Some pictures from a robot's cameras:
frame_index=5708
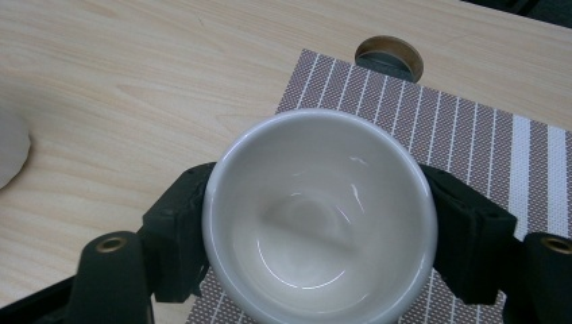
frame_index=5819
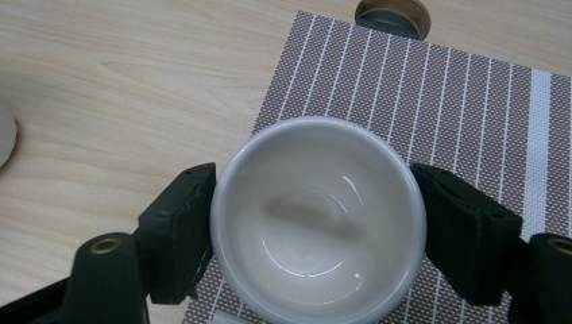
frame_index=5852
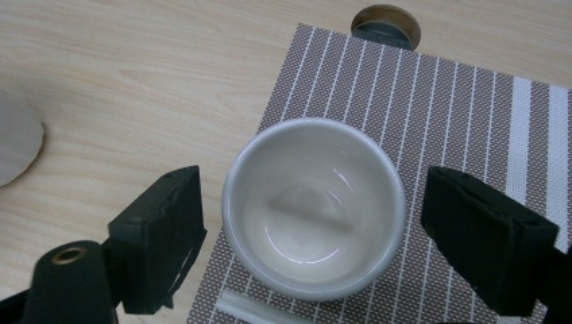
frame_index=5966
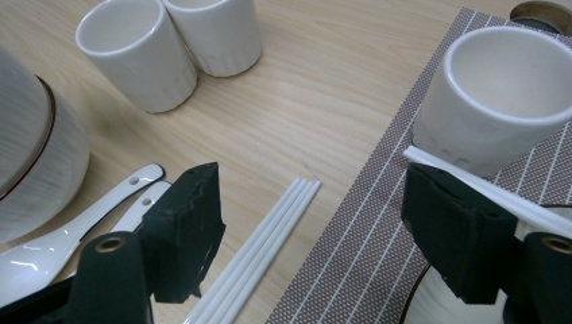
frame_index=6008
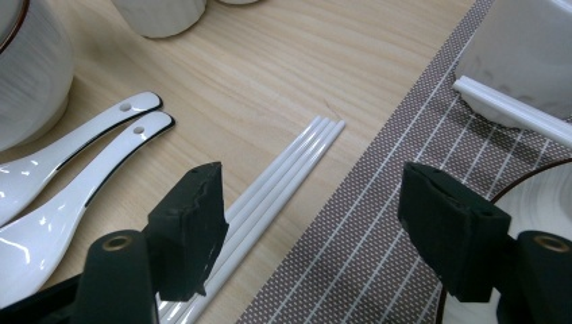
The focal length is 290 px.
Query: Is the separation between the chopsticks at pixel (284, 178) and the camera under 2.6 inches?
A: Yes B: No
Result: B
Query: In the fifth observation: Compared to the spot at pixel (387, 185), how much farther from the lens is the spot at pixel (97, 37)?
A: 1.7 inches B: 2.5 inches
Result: B
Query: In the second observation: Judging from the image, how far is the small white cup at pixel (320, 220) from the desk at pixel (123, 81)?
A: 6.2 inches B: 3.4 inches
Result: A
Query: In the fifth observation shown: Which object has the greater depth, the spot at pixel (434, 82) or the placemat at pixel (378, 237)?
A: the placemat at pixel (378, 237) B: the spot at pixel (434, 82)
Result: B
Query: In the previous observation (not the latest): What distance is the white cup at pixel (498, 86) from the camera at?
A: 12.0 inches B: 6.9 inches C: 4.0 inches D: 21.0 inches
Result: B
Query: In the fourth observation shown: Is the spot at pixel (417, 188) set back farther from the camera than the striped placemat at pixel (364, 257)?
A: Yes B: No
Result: B
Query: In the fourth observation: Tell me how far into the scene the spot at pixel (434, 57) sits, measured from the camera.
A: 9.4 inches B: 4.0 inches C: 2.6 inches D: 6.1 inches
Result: A
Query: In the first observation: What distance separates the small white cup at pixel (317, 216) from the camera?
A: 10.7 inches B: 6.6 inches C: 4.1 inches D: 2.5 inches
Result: C
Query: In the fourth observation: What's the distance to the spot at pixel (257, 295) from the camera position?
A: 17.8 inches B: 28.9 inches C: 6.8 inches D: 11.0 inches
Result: C
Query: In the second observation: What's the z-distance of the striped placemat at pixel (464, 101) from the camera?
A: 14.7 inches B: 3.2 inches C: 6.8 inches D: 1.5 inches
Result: C
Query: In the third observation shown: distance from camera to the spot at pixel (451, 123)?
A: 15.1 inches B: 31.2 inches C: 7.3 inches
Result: C
